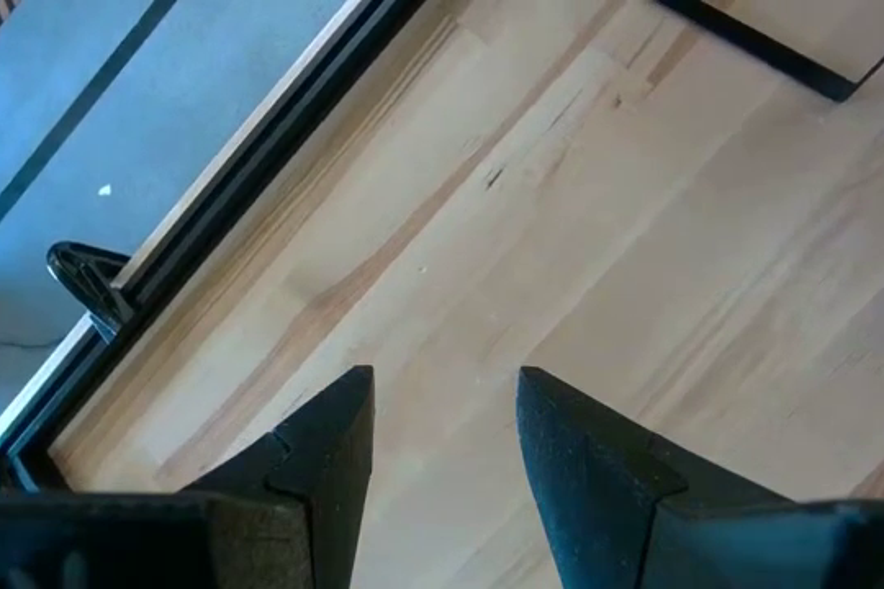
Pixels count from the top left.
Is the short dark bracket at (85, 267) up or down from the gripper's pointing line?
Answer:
In the gripper's frame, pointing straight at the short dark bracket at (85, 267) requires the gripper to move down.
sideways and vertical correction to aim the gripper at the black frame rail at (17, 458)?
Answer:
Relative to where the gripper currently aims, the black frame rail at (17, 458) lies 25.3 centimetres left and 15.1 centimetres down.
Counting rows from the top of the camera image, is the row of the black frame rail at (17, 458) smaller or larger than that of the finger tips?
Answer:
The row number is larger for the black frame rail at (17, 458).
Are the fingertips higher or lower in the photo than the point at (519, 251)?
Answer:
In the photo, the fingertips appear lower than the point at (519, 251).
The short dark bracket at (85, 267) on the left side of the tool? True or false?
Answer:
true
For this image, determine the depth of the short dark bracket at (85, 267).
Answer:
The short dark bracket at (85, 267) sits 32.4 centimetres from the camera.
